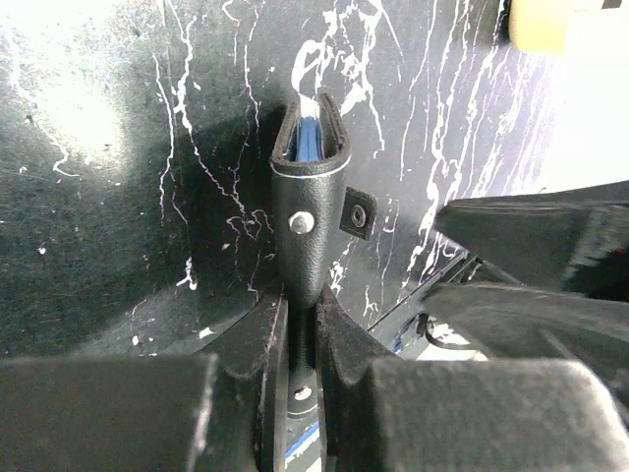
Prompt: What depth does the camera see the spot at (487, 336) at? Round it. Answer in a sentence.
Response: In camera coordinates, the spot at (487, 336) has a depth of 13 cm.

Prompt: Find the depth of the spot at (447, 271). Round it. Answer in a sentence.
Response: From the look of it, the spot at (447, 271) is 43 cm from the camera.

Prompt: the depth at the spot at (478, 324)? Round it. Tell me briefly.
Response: The spot at (478, 324) sits 13 cm from the camera.

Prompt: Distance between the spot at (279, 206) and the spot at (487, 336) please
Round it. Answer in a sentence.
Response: Between the spot at (279, 206) and the spot at (487, 336), the distance is 8 cm.

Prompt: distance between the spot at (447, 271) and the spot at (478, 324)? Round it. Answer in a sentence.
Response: The distance from the spot at (447, 271) to the spot at (478, 324) is 32 cm.

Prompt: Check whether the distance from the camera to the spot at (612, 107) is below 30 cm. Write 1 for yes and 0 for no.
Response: 0

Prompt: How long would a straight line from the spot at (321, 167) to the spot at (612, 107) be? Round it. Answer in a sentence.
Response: distance from the spot at (321, 167) to the spot at (612, 107) is roughly 64 cm

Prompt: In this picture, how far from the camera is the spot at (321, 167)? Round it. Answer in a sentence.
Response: Relative to the camera, the spot at (321, 167) sits at a depth of 9 cm.

